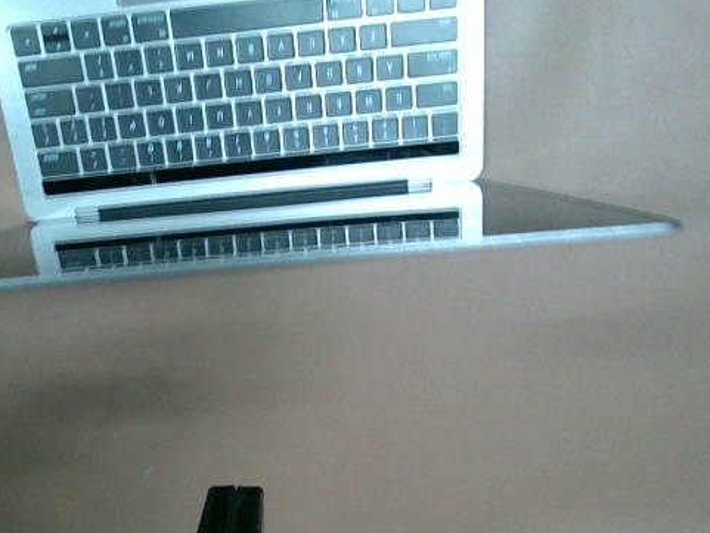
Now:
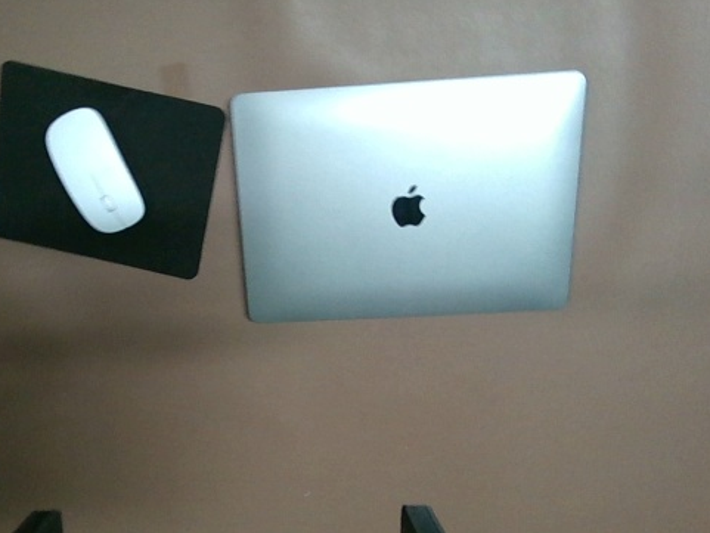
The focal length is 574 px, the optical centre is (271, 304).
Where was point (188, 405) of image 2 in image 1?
out of view
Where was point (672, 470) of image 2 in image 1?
[647, 409]
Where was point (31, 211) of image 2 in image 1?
out of view
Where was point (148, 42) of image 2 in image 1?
out of view
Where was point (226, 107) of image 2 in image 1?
out of view
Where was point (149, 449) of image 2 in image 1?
out of view
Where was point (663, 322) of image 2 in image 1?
[623, 193]
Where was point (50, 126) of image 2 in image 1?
out of view
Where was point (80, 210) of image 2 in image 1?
out of view
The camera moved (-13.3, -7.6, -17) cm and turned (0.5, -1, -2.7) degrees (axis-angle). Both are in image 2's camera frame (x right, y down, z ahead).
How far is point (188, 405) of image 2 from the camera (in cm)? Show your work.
Match in image 1: out of view, so can't triangulate
Estimated depth ≈ 59.5 cm
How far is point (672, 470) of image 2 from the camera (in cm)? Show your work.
Match in image 1: (647, 409)
Lens distortion: small
Without the rotation = (647, 409) rotated by (-0.5, 1, 2.7) degrees = (657, 434)
Shift in y = 434 − 470 = -36 px
Pixels from centre = 434 − 304 = 130 px
Depth = (focal length × move down − pixels from centre × move ahead) / shift = (574 × (-7.6) − 130 × (-17)) / (-36) = (-4362.4 − (-2210)) / (-36) = -2152.4 / (-36) = 59.8 cm
